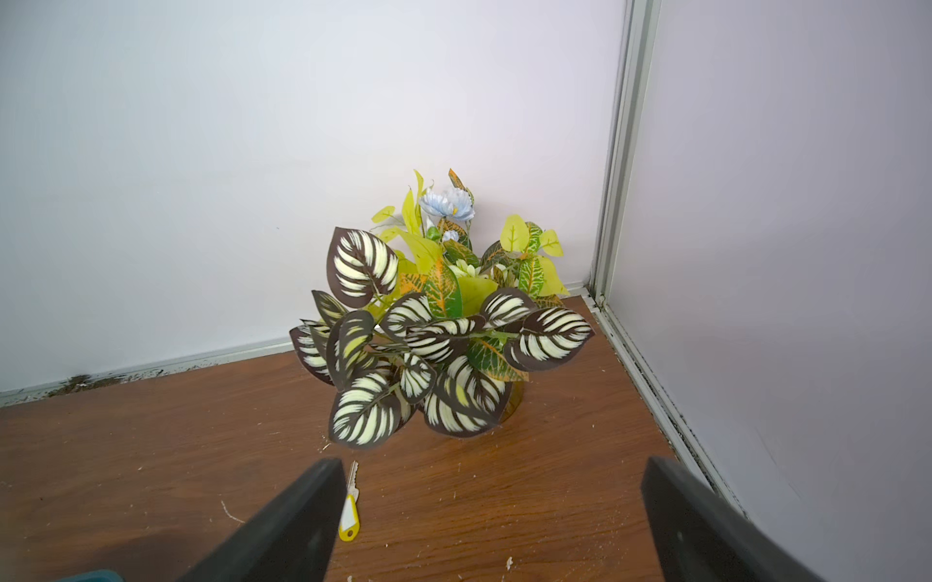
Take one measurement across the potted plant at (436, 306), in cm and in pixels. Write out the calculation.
Real size ~ 24.2 cm
Endpoints: (300, 360), (552, 261)
Size in pixels = sqrt((552 - 300)**2 + (360 - 261)**2) = 271 px
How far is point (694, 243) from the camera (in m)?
0.404
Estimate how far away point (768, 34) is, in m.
0.283
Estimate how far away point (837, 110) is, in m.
0.241
